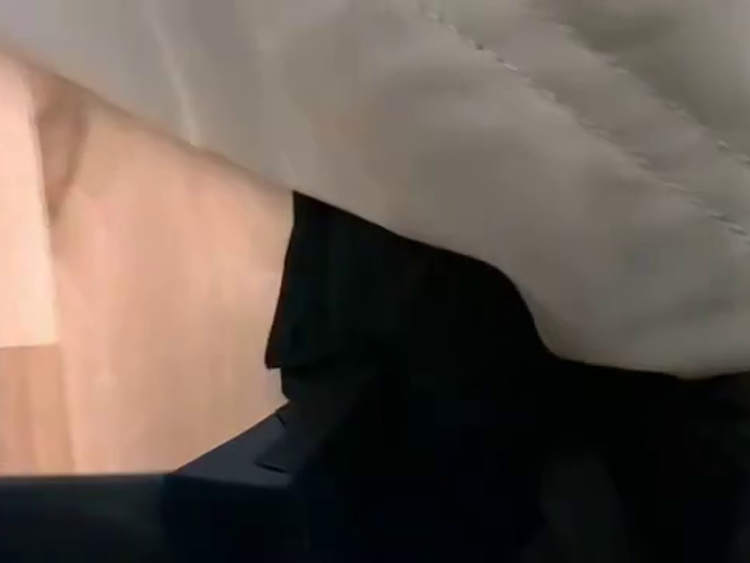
How should I move — left/right, up/down — so the gripper aims at the beige garment at (661, 150)?
(A) right: 2.7 cm and down: 4.7 cm
(B) left: 2.7 cm and down: 4.7 cm
(C) left: 2.7 cm and up: 4.7 cm
(D) right: 2.7 cm and up: 4.7 cm
D
